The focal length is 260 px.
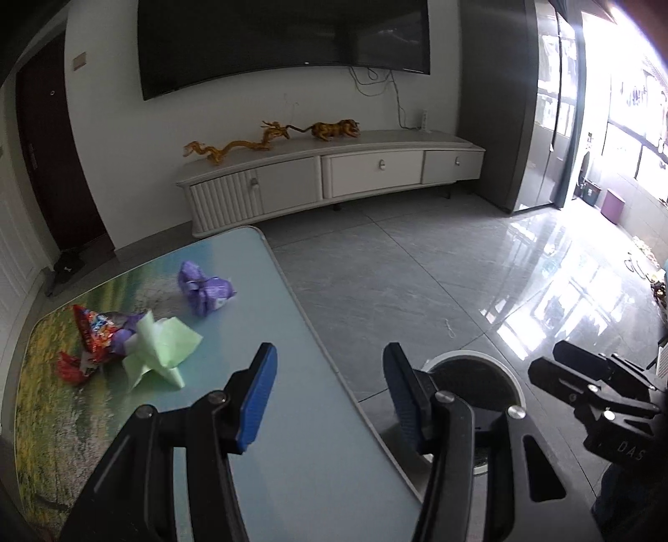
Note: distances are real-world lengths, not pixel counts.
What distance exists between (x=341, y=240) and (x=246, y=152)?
61.7 cm

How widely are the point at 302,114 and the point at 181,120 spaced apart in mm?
621

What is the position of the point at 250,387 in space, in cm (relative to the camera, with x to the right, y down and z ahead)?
(-2.8, 3.8, 8.2)

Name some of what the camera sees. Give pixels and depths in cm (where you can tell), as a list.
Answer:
- red wrapper [90,334]
- purple wrapper [205,288]: 25.4 cm

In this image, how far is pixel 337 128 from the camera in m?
1.13

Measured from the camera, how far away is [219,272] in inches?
13.22

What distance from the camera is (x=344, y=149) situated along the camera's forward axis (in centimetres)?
106.7

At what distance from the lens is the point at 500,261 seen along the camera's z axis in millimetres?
1057

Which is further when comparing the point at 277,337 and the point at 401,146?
the point at 401,146

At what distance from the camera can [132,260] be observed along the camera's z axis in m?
1.18

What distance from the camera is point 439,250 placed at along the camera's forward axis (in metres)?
1.12

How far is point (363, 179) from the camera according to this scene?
1.21 m

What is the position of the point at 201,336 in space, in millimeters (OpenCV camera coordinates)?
(-142, 60, 250)

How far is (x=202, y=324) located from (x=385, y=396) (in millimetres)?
548

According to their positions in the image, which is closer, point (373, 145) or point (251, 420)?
point (251, 420)

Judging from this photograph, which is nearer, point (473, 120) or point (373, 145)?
point (373, 145)

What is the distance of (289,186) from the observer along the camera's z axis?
1082 mm

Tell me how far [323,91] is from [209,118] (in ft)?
1.96
